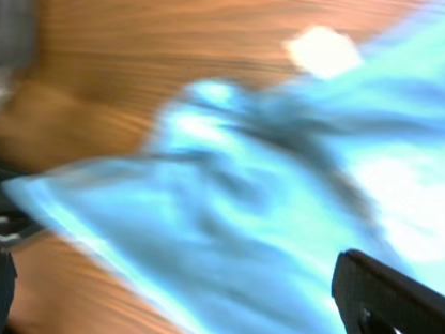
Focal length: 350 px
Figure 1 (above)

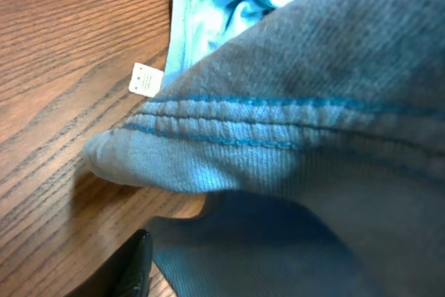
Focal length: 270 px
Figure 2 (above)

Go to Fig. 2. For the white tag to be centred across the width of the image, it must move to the right.
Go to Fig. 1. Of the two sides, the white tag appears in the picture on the right.
